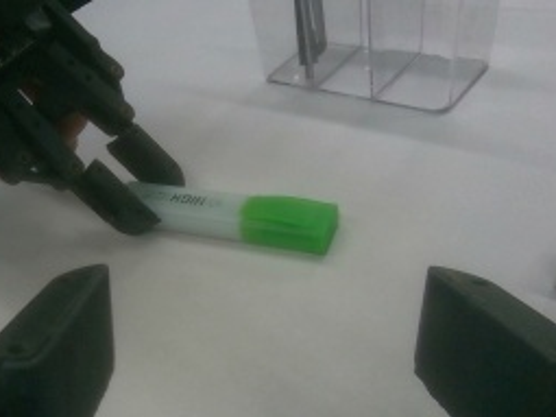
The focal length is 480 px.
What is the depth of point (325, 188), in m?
0.235
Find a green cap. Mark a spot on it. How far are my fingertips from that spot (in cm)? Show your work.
Where the fingertips would meet: pixel (259, 289), depth ≈ 11.2 cm
Green cap: pixel (288, 223), depth ≈ 20.6 cm
Ahead = object depth - fingertip depth = 20.6 - 11.2 = 9.4 cm
Right of the fingertips ≈ 2.0 cm
Down from the fingertips ≈ -2.3 cm
Distance = √(ahead² + right² + down²) = √(9.4² + 2.0² + (-2.3)²) = 9.9 cm
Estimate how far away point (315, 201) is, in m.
0.211
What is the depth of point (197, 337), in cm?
19.4
